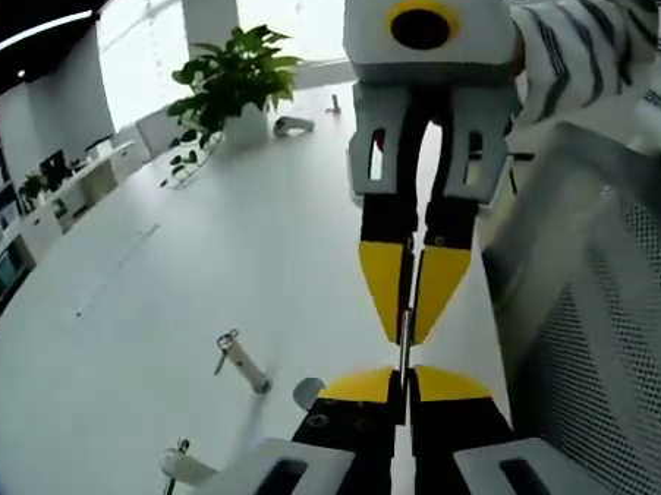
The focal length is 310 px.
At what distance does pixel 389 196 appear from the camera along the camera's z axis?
0.136 metres

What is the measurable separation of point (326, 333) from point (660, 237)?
0.879 feet

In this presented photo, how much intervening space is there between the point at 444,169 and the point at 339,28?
248.3 cm

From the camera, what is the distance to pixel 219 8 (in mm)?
2012

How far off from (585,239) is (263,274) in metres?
0.326

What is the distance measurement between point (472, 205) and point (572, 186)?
15.4cm

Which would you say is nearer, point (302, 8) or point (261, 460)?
point (261, 460)

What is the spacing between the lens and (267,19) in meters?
2.050

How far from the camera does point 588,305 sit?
0.163m

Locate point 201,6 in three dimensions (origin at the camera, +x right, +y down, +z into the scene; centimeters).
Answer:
(-134.8, -212.1, 202.7)

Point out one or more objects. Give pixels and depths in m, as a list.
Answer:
- green plant (233, 79): 0.736 m

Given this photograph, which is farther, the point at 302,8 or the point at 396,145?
the point at 302,8

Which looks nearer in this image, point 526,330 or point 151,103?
point 526,330

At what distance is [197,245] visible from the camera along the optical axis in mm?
448

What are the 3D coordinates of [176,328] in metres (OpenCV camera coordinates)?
(-0.177, 0.091, 0.310)

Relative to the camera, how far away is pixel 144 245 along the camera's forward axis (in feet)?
1.634

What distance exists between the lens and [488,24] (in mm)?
83

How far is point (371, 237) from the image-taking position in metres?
0.137
